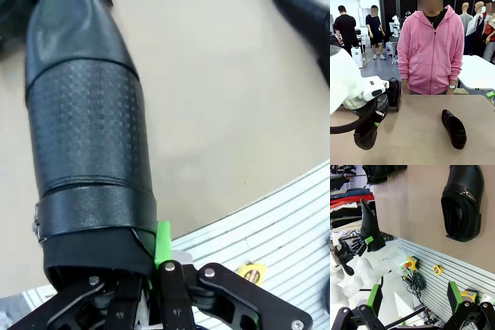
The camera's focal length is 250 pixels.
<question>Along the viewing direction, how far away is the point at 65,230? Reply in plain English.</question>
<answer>The camera is 10 cm from the point at 65,230.</answer>
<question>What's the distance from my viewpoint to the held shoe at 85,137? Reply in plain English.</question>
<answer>Looks like 11 cm.</answer>
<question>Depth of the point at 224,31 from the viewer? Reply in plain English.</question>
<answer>Roughly 36 cm from the viewpoint.</answer>
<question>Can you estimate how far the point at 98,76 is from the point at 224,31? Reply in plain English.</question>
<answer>Close to 32 cm.</answer>
